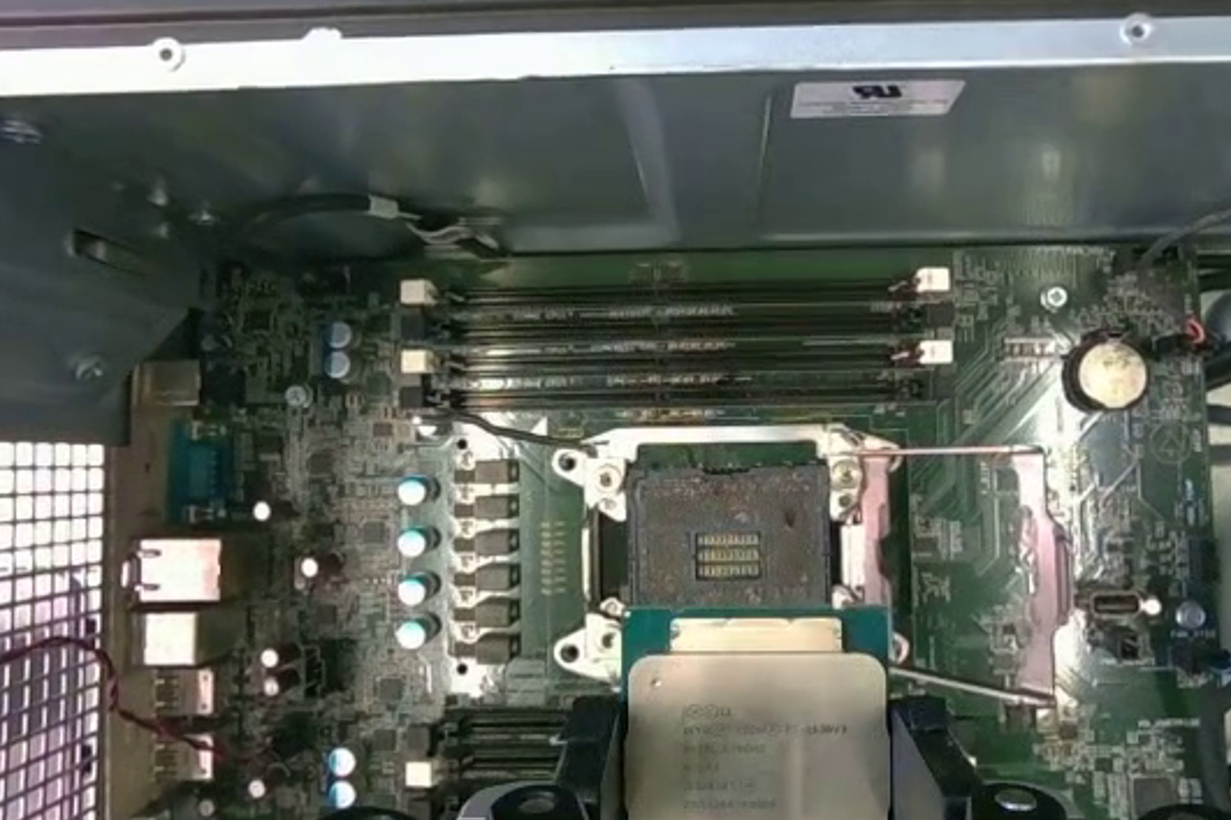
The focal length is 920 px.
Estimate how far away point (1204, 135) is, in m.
0.187
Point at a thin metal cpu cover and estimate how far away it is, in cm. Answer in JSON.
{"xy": [756, 751], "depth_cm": 15.1}
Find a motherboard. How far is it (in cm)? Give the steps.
Location: (453, 473)
Opposite edges: (139, 557), (1209, 537)
Span in the image = √((1209 - 139)² + (557 - 537)²) = 1070 px
Real span ≈ 29.9 cm
Depth = focal length · real span / span in the image = 920 · 29.9 / 1070 = 25.7 cm
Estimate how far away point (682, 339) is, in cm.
27.5
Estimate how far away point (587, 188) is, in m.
0.221
